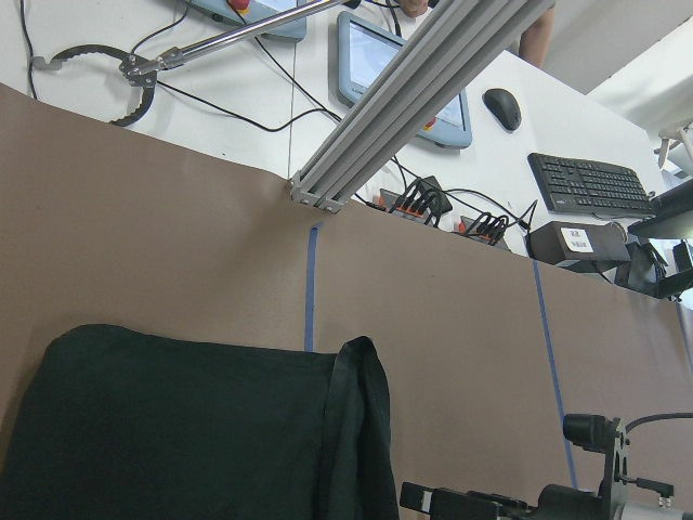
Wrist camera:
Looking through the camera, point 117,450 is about 0.409 m away.
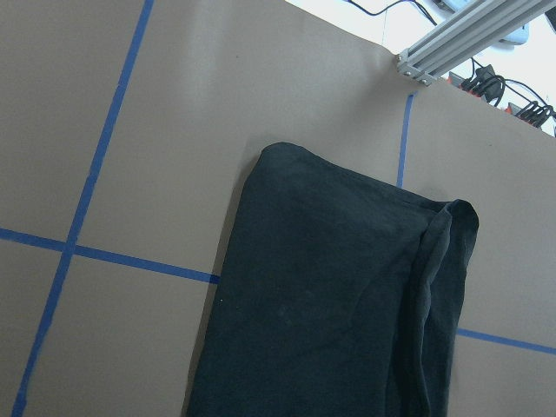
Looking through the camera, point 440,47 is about 0.571 m away.
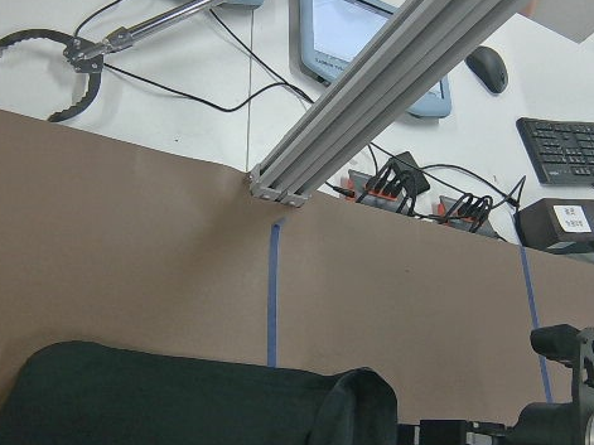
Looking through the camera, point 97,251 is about 0.551 m away.
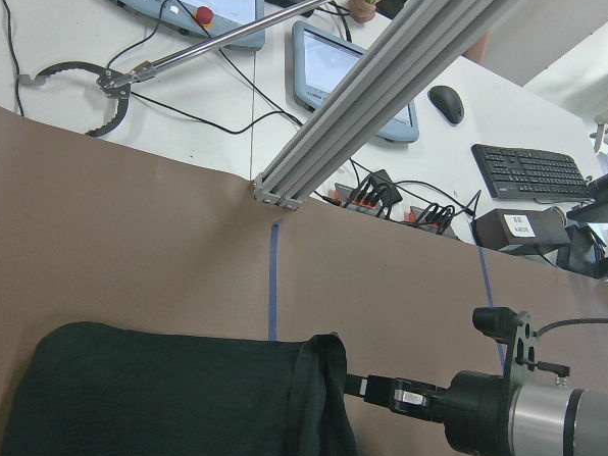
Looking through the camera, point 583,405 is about 0.379 m away.
